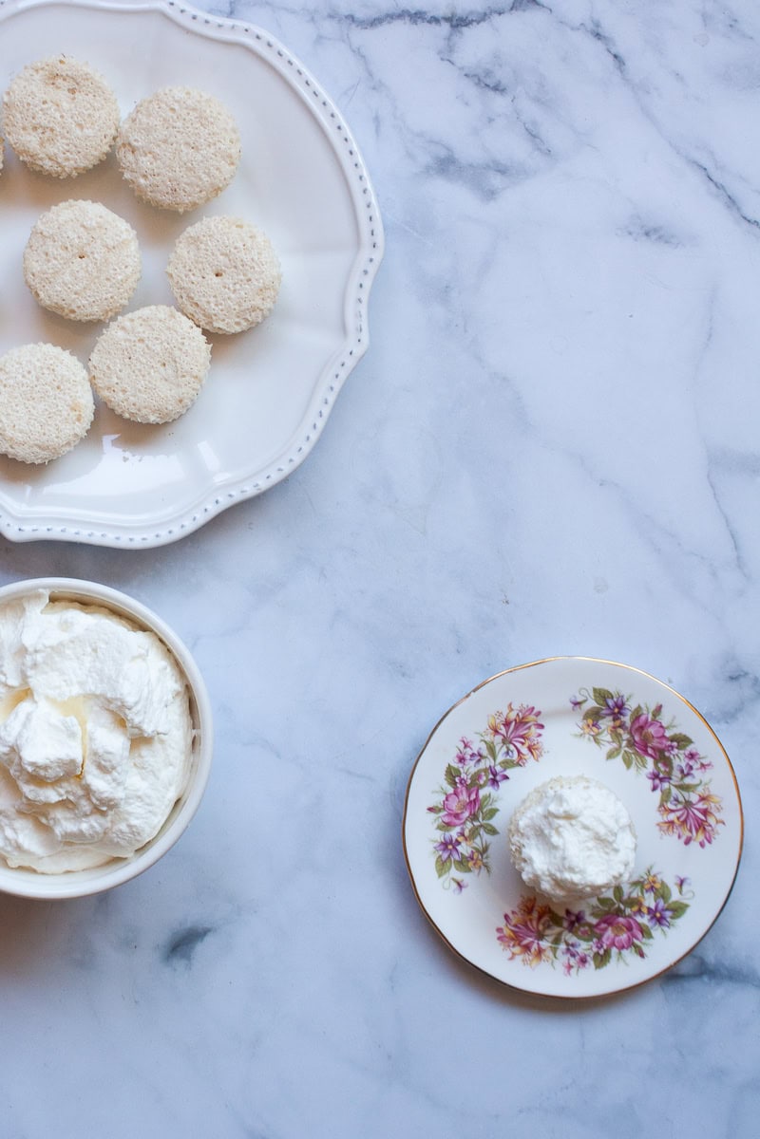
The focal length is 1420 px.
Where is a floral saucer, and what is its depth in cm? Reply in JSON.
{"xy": [604, 751], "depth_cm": 63.1}
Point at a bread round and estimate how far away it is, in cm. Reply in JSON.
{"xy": [179, 148], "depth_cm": 60.6}
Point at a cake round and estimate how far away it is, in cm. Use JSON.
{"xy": [572, 838], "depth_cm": 59.9}
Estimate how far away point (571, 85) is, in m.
0.637
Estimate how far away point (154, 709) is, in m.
0.576
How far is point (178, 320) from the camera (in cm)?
61.5
